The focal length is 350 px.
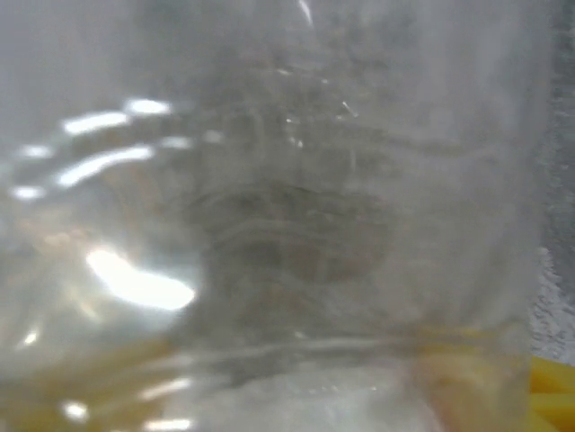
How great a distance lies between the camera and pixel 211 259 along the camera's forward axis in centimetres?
9.1

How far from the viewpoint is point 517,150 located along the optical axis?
0.083 meters

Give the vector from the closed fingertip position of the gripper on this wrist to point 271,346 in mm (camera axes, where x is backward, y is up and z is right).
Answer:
(-3, 0, -6)

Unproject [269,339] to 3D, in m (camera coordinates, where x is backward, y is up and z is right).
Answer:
(-0.096, -0.034, -0.005)

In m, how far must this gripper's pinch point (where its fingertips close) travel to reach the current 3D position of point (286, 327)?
0.006

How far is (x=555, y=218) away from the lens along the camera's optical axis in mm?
88

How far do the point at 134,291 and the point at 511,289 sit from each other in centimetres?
10.1

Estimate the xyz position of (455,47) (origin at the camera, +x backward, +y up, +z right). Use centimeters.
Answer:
(-7.7, 3.7, 3.7)

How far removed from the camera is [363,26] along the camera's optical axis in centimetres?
7.5

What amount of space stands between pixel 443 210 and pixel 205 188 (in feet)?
0.194

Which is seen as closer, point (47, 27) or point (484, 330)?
point (47, 27)

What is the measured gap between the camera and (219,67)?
0.078m

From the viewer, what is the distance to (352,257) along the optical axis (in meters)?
0.091

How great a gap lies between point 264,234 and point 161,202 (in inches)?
1.05

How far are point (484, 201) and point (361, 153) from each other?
0.034 metres

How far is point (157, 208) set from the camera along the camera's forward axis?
0.087 meters

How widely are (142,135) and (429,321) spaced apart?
0.089 metres

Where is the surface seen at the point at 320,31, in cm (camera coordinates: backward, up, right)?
(-7.6, 4.0, 0.7)

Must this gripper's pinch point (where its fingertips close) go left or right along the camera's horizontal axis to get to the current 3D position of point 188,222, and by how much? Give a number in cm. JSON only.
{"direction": "left", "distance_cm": 2.6}

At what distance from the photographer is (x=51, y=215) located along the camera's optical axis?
0.284ft

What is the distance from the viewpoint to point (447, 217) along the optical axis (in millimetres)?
88

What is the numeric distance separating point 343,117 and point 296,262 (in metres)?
0.038
